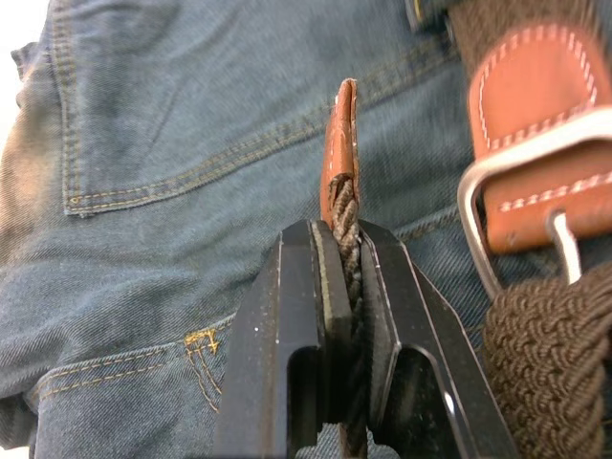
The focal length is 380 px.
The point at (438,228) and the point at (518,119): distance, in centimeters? 3.5 cm.
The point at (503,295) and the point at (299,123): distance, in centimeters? 9.9 cm.
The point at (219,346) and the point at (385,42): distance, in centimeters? 12.6 cm.
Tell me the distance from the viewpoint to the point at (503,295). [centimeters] 8.3 cm.
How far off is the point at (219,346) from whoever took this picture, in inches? 5.6 in.
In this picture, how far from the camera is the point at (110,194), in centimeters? 19.0 cm.
